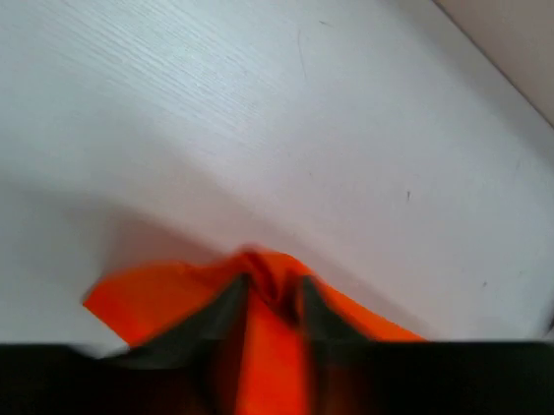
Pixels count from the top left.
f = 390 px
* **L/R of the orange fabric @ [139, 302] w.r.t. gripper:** Left.
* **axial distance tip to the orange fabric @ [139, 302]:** 7.6 centimetres.
